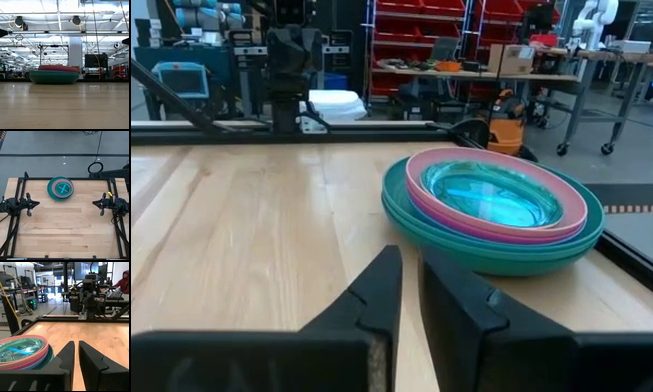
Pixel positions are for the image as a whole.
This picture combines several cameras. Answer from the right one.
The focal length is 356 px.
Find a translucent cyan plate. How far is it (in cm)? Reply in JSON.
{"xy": [491, 196], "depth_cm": 42.1}
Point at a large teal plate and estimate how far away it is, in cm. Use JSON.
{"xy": [491, 256], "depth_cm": 32.1}
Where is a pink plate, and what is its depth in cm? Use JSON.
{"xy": [514, 231], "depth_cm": 31.5}
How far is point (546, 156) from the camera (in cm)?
346.5
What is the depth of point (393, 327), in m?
0.063
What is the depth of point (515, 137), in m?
3.121
